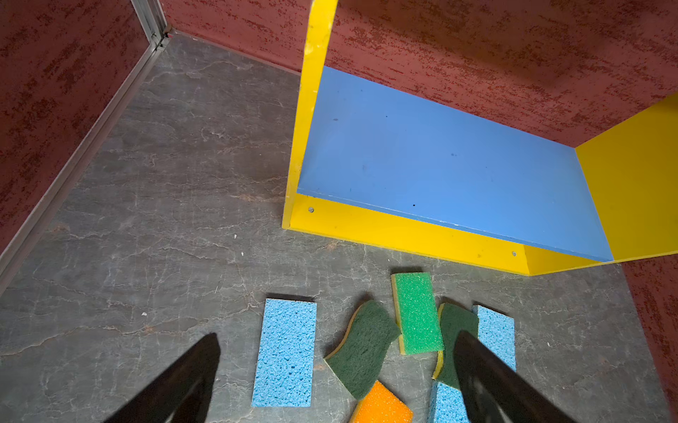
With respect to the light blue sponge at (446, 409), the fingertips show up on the left side of the frame.
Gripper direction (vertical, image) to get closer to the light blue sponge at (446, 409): down.
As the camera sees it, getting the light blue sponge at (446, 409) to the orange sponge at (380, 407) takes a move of 0.101 metres to the left, 0.021 metres up and 0.024 metres back.
